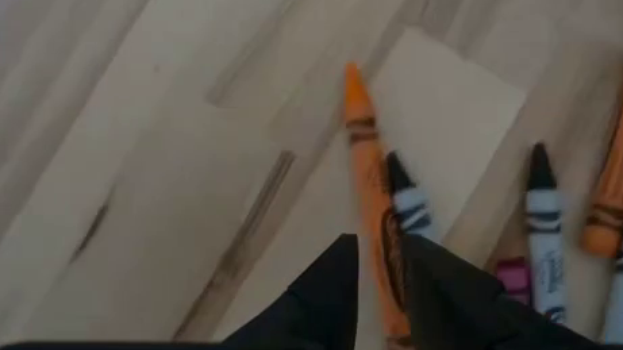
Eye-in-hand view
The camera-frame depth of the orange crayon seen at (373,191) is 12 cm.
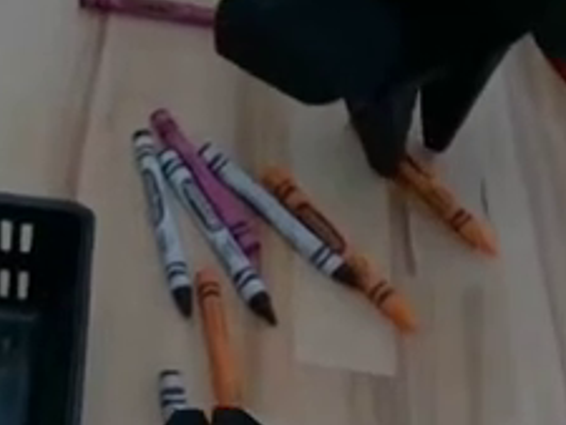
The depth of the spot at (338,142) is 40 cm.
